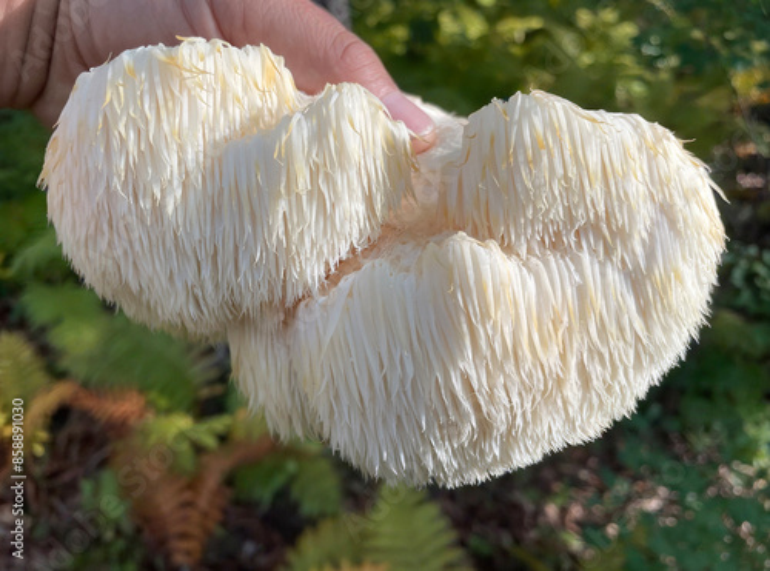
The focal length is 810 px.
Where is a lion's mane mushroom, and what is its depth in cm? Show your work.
Location: (433, 267)
Edges: (50, 183), (701, 322)
Span in pixels = sqrt((701 - 50)**2 + (322 - 183)**2) = 666 px
True span ~ 18.0 cm
Depth = focal length * true span / span in pixels = 810 * 18.0 / 666 = 21.9 cm
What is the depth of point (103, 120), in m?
0.21
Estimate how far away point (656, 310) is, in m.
0.22
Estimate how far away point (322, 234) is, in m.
0.22
